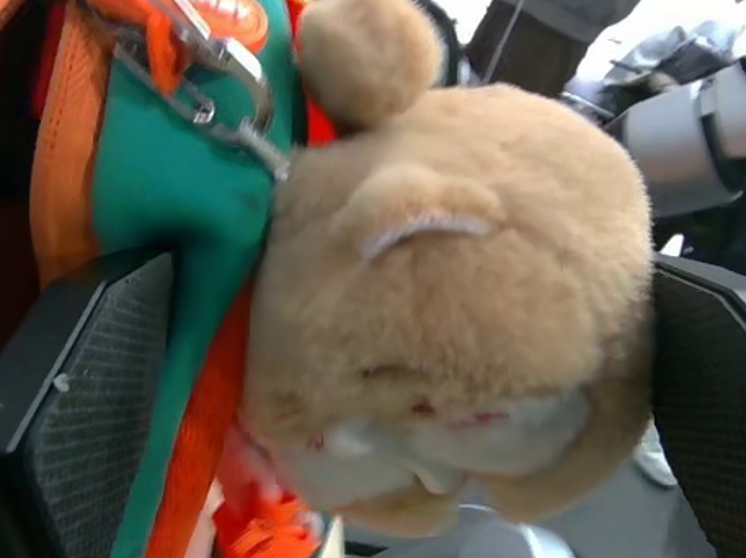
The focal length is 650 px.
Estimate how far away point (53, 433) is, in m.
0.06
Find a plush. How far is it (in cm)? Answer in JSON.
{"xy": [459, 307], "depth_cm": 8.5}
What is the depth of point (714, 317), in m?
0.08
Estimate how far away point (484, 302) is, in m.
0.09
